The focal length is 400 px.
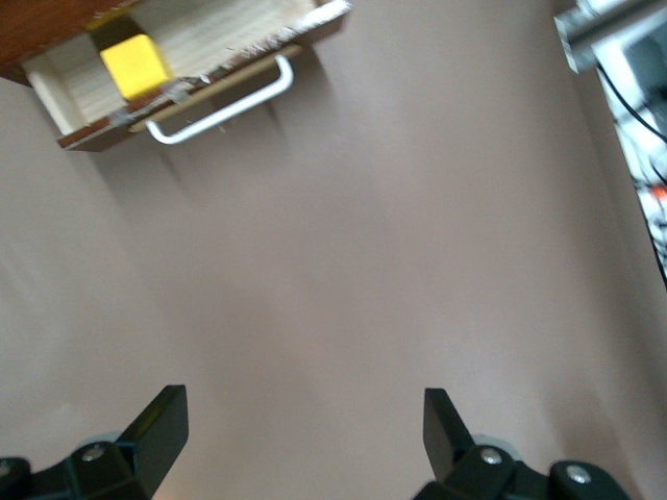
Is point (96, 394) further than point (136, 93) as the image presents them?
Yes

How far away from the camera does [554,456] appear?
0.729 meters

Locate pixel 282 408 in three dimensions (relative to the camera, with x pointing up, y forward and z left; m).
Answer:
(-0.264, 0.675, 0.089)

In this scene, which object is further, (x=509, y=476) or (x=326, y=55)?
(x=326, y=55)

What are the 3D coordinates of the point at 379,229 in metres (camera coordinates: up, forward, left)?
(0.035, 0.636, -0.069)

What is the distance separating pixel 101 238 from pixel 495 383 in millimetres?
685

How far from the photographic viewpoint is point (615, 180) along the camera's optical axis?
2.125 feet

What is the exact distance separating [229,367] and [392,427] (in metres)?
0.297

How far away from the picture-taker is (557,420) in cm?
71.6

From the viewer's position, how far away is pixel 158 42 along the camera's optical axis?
0.455 m

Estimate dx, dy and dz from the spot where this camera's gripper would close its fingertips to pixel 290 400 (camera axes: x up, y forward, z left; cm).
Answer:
(-19.0, 51.0, 6.6)

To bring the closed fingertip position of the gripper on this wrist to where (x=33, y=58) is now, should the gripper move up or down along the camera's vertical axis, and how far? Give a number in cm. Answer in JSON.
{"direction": "up", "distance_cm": 25.3}

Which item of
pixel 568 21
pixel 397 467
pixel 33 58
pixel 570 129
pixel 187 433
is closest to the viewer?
pixel 187 433

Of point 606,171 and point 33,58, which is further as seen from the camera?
point 606,171

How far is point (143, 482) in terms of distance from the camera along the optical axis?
11.6 cm

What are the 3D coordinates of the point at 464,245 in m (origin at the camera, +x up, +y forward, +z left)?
(0.010, 0.650, -0.207)

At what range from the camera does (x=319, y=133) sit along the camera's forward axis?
1.987 ft

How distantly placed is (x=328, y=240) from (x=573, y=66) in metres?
0.443

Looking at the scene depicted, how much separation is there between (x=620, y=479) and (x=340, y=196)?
74.3 centimetres

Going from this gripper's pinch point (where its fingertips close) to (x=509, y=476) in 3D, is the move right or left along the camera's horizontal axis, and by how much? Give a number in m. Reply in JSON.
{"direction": "right", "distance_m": 0.053}

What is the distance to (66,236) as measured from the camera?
603 millimetres

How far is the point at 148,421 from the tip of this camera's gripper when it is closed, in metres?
0.063

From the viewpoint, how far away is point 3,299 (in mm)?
612

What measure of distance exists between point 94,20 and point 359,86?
34.7 centimetres

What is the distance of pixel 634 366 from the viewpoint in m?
0.708

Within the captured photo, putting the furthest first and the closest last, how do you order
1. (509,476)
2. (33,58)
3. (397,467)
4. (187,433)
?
(397,467)
(33,58)
(187,433)
(509,476)

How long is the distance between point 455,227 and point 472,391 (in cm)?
28.8
